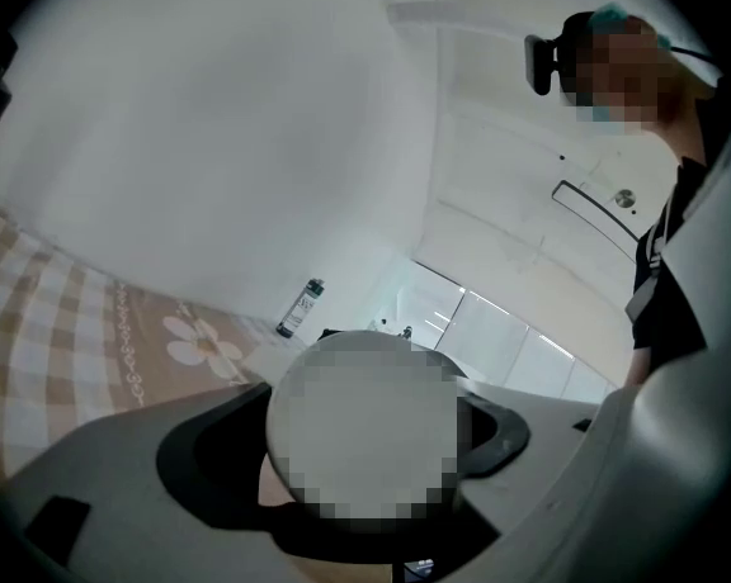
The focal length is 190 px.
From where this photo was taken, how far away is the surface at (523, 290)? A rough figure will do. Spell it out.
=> two hundred thirty-four centimetres
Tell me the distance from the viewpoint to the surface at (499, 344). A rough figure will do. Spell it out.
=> two hundred fifty centimetres
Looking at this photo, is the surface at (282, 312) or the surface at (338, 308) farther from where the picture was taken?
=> the surface at (338, 308)
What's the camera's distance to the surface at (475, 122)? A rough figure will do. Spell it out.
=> one hundred thirty-six centimetres
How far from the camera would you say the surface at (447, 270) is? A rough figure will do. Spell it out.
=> two hundred fifty-nine centimetres
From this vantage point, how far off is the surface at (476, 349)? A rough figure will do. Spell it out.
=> two hundred fifty-nine centimetres
